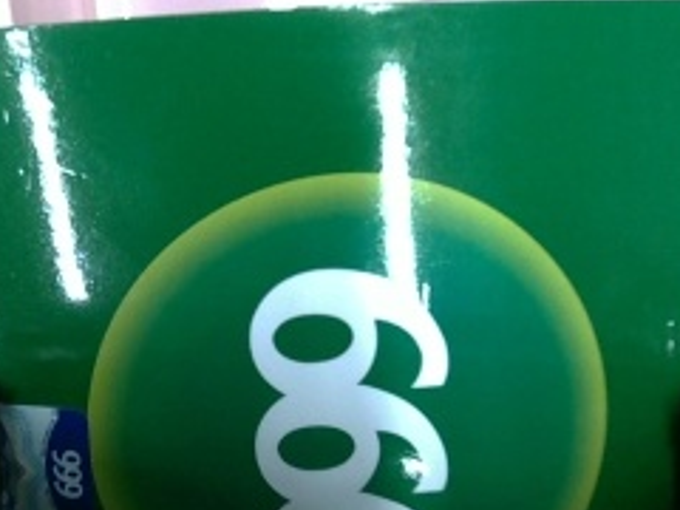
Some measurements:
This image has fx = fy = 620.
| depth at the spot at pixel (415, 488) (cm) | 7.0 |
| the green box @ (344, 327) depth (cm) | 6.6 |
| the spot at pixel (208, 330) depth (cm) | 6.5 |
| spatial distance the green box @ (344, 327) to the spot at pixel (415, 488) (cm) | 2.1 |
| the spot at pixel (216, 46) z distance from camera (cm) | 6.0 |
